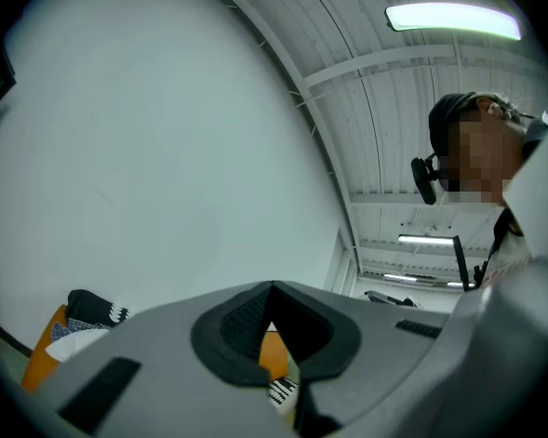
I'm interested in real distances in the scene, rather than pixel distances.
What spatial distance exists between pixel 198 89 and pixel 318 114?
3.383 ft

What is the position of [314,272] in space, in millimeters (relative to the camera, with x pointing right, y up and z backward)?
(455, -600, -1484)

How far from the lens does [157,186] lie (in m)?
0.419

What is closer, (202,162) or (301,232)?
(202,162)

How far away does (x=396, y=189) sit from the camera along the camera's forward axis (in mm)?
1491

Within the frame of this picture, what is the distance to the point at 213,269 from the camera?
61.5 centimetres

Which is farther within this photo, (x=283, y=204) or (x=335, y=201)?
(x=335, y=201)

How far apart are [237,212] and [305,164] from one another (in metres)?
0.826

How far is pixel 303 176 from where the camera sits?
1.173m

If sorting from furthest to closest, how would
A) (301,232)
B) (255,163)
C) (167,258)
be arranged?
1. (301,232)
2. (255,163)
3. (167,258)

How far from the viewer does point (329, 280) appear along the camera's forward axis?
2435 mm

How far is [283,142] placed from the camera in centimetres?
94.3

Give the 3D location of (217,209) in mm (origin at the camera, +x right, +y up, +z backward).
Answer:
(-261, 42, -615)

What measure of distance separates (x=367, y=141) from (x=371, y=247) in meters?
2.341

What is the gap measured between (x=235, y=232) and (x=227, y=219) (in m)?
0.085

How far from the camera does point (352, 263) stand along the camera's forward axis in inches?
133.33

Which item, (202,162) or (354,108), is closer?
(202,162)

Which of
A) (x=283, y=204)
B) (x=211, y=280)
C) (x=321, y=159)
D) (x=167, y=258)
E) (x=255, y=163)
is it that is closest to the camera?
(x=167, y=258)

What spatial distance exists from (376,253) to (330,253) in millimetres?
2087

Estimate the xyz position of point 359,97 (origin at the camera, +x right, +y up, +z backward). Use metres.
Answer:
(0.765, 1.057, -0.879)

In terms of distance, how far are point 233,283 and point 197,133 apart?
754 millimetres

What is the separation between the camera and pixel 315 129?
1276mm

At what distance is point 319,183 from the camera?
143.2cm
